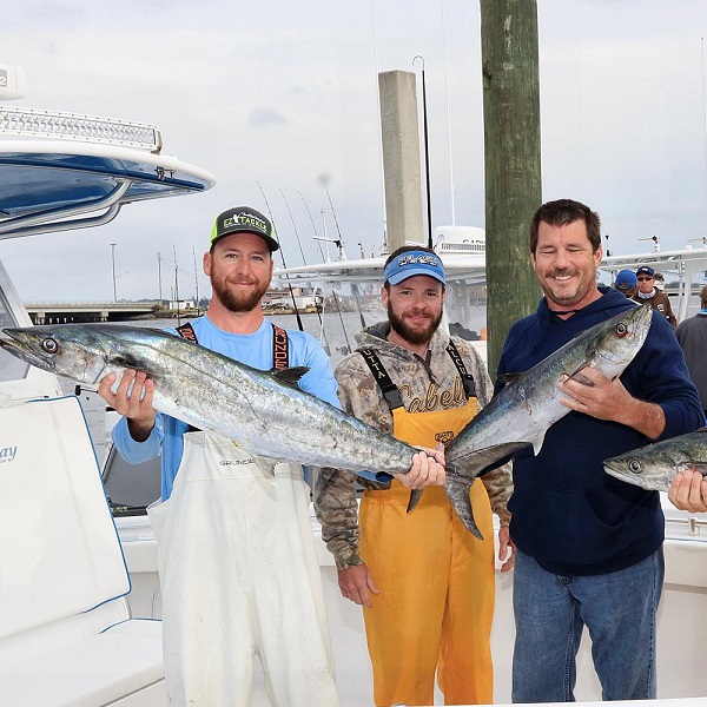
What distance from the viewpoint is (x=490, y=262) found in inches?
185

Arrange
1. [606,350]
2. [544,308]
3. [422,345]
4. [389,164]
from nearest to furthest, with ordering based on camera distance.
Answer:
[606,350] → [544,308] → [422,345] → [389,164]

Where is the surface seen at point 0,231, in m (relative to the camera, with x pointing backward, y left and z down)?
(-4.11, 1.77, -0.61)

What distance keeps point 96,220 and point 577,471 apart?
2.79m

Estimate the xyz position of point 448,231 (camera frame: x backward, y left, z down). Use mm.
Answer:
(-11867, -1373, -1765)

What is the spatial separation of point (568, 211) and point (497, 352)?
6.72ft

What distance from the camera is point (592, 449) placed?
110 inches

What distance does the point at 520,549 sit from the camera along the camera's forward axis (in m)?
3.01

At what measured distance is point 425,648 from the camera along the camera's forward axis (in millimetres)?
3416

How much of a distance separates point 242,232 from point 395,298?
90 cm

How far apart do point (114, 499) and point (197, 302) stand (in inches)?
83.7

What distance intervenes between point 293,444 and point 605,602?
3.93 ft

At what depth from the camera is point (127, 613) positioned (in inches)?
144

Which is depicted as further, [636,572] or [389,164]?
[389,164]

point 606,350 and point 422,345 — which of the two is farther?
point 422,345

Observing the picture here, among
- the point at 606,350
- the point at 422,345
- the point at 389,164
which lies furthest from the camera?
the point at 389,164

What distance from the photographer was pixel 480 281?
10.8 m

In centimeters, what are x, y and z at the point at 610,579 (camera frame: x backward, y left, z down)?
(-280, -88, 77)

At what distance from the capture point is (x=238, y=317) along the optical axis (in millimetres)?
3008

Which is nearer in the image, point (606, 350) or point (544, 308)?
point (606, 350)

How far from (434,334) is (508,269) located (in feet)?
3.82

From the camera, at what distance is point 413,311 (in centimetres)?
358

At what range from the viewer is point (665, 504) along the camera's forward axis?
13.4ft
